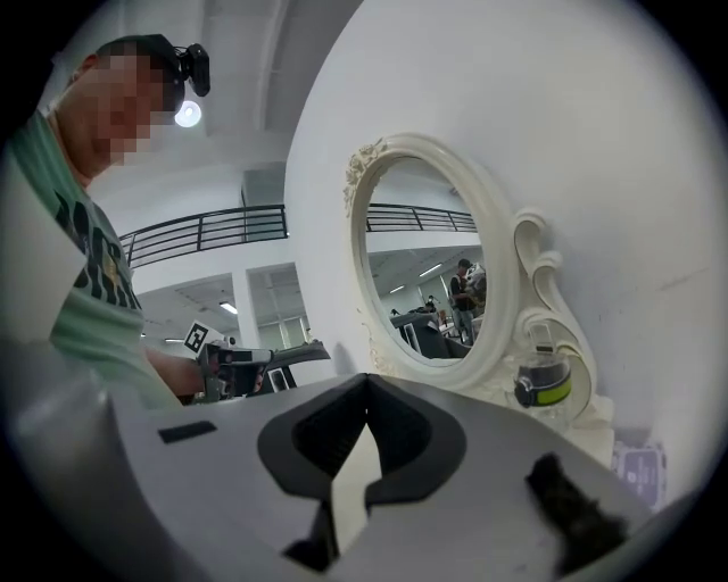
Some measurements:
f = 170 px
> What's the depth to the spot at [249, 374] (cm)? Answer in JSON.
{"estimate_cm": 28.8}
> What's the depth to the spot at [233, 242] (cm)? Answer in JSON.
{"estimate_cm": 254.2}
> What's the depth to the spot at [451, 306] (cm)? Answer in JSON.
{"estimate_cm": 35.0}
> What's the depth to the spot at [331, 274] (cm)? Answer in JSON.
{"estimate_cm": 99.8}
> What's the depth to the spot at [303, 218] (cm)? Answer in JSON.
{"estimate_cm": 148.0}
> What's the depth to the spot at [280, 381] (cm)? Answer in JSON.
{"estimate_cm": 77.5}
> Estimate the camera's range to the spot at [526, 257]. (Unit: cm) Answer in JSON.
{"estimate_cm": 17.6}
